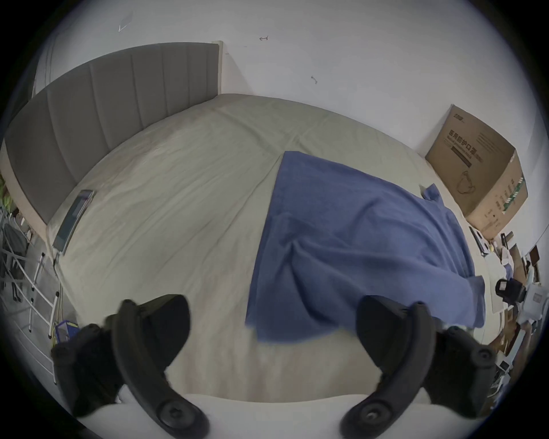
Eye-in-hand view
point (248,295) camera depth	16.7 centimeters
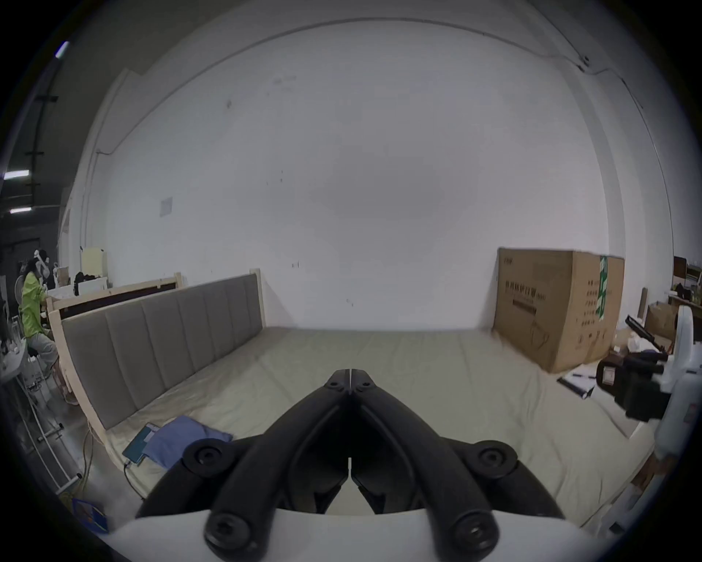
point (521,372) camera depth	59.3 centimeters
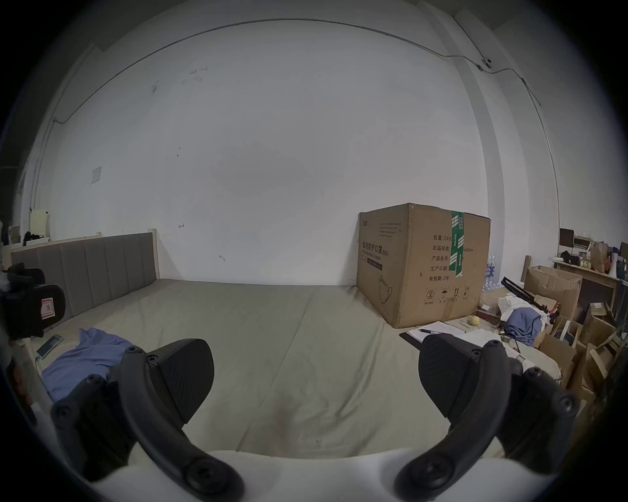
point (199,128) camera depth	102.5 centimeters
